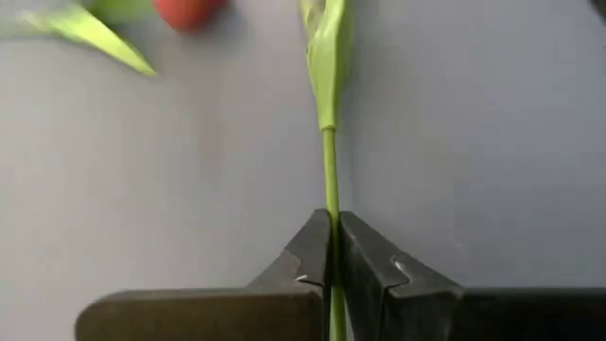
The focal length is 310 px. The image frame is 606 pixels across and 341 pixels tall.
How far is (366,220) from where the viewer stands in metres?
0.128

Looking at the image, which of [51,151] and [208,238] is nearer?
[208,238]

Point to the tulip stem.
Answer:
(329, 170)

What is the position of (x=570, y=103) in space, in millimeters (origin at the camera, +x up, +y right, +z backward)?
(30, 114, -130)

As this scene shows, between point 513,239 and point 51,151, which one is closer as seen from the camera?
point 513,239

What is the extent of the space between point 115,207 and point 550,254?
190mm

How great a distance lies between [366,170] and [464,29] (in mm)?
91

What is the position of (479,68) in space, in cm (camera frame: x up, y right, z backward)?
(5.0, 8.3, -14.5)

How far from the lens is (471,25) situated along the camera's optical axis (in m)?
0.155

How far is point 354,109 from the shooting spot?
0.488ft

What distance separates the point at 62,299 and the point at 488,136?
204 millimetres

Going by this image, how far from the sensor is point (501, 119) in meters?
0.133

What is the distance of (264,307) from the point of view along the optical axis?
0.035m

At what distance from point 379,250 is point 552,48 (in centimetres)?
14.1

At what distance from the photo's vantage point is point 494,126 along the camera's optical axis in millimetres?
133

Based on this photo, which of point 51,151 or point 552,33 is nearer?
point 552,33

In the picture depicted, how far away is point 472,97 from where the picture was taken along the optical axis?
0.459 ft

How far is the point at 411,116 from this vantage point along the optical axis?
14.2 centimetres
